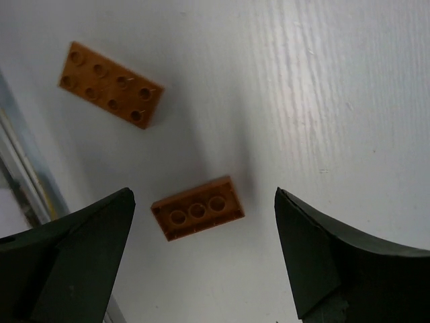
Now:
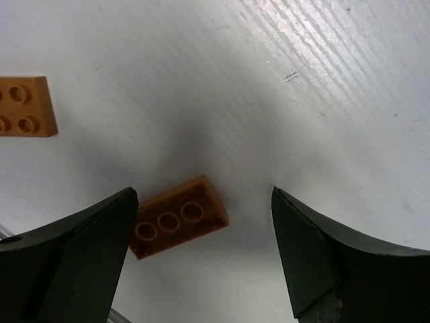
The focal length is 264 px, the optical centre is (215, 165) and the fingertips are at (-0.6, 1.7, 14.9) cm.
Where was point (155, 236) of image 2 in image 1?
[185, 222]
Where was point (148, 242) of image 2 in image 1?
[178, 227]
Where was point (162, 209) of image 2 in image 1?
[194, 200]
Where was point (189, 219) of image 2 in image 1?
[214, 210]
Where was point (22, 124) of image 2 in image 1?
[134, 114]
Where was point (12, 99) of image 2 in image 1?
[138, 94]
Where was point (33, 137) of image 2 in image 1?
[134, 125]
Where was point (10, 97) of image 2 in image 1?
[138, 92]
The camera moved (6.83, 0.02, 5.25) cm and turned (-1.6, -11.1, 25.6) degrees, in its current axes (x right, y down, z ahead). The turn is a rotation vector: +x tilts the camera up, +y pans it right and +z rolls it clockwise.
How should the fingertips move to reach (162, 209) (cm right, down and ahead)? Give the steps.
In image 1: (194, 200)
Lens distortion: small
Without the rotation = (194, 200) rotated by (1.6, 11.1, -25.6) degrees = (259, 187)
Shift in x = 259 − 162 = 97 px
Pixels from centre = 259 − 215 = 44 px
Depth = (focal length × move right − pixels from centre × move ahead) ÷ shift = (264 × 6.83 − 44 × 5.25) ÷ 97 = (1803.12 − 231) ÷ 97 = 1572.12 ÷ 97 = 16.2 cm
Right of the camera = (x − centre x) × depth ÷ focal length = (162 − 215) × 16.2 ÷ 264 = -3.3 cm
Down from the camera = (y − centre y) × depth ÷ focal length = (209 − 165) × 16.2 ÷ 264 = 2.7 cm
Offset = (right, down, depth) − fingertips = (-3.3, 2.7, 16.2) − (-0.6, 1.7, 14.9) = (-2.7, 1.0, 1.3) cm
Between the fingers? maybe
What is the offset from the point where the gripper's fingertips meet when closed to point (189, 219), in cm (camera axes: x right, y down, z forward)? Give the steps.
In image 1: (214, 210)
Lens distortion: small
Without the rotation = (214, 210) rotated by (1.6, 11.1, -25.6) degrees = (282, 188)
Shift in x = 282 − 189 = 93 px
Pixels from centre = 282 − 215 = 67 px
Depth = (focal length × move right − pixels from centre × move ahead) ÷ shift = (264 × 6.83 − 67 × 5.25) ÷ 93 = (1803.12 − 351.75) ÷ 93 = 1451.37 ÷ 93 = 15.6 cm
Right of the camera = (x − centre x) × depth ÷ focal length = (189 − 215) × 15.6 ÷ 264 = -1.5 cm
Down from the camera = (y − centre y) × depth ÷ focal length = (219 − 165) × 15.6 ÷ 264 = 3.2 cm
Offset = (right, down, depth) − fingertips = (-1.5, 3.2, 15.6) − (-0.6, 1.7, 14.9) = (-0.9, 1.5, 0.7) cm
Between the fingers? maybe
